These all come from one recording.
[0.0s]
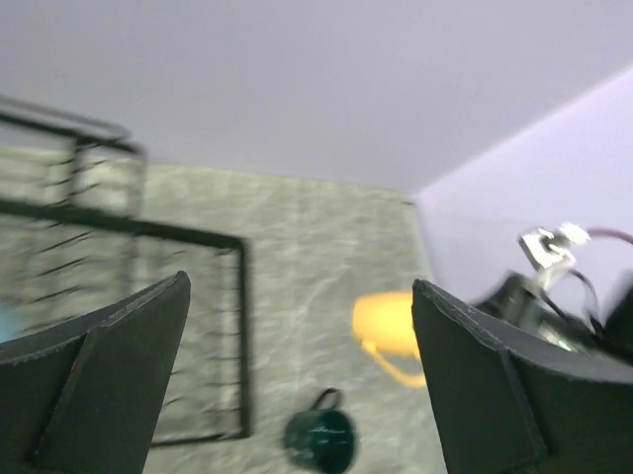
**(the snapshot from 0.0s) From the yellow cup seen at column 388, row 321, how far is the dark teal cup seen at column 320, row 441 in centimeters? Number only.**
28

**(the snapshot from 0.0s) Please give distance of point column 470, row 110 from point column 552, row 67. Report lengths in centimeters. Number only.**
14

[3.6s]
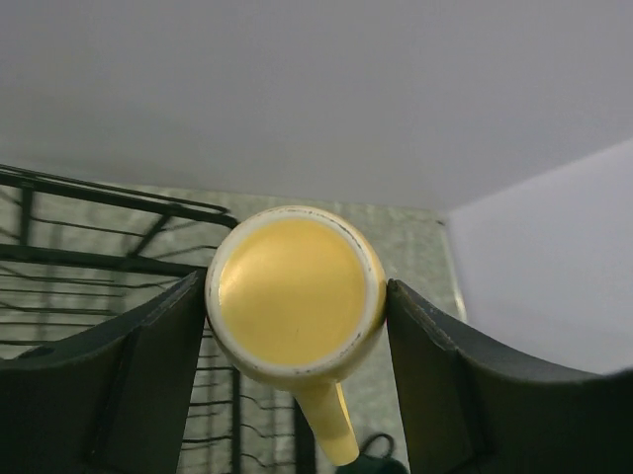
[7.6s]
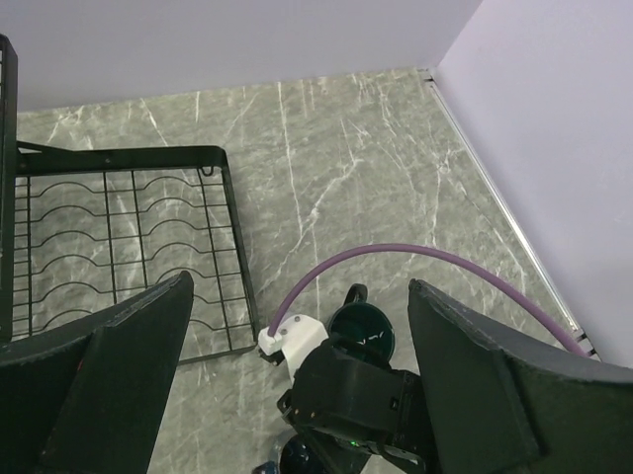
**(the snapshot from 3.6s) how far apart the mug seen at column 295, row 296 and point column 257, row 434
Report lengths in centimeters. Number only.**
47

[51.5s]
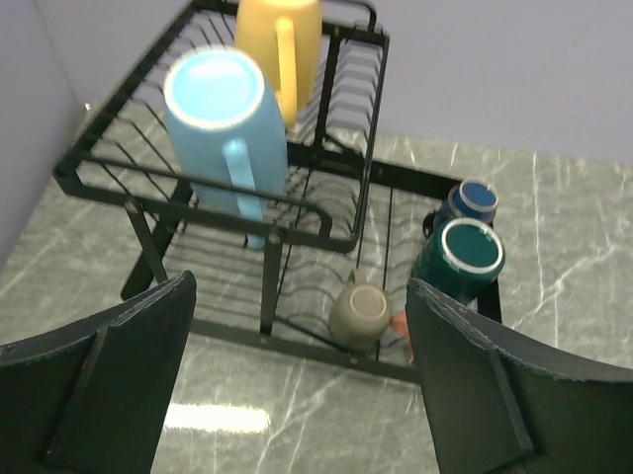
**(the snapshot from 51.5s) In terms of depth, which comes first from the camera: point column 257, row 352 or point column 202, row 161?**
point column 202, row 161

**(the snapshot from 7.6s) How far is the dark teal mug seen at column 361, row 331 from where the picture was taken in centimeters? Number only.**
52

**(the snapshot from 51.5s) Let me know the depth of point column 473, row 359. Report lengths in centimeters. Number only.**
9

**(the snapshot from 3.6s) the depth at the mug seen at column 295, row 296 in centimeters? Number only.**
13

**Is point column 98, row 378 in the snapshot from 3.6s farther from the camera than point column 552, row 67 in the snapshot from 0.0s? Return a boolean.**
False

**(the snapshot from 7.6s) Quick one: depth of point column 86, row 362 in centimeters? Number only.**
8

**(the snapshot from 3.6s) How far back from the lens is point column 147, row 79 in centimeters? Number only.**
36

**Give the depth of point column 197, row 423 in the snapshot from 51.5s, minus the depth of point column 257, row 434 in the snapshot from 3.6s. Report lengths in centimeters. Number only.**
-12

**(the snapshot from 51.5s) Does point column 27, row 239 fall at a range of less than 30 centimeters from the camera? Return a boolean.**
False

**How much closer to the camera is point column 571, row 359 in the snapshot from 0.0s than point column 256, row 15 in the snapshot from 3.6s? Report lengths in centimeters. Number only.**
23

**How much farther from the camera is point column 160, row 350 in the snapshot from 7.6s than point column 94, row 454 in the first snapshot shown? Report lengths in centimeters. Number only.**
3

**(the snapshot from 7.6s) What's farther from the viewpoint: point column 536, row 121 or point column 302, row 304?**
point column 536, row 121

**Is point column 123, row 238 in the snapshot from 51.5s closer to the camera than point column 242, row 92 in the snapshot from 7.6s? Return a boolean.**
True

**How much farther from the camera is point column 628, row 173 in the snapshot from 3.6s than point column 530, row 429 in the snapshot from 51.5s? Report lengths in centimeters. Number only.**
65

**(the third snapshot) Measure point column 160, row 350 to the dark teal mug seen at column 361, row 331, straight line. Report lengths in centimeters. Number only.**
43

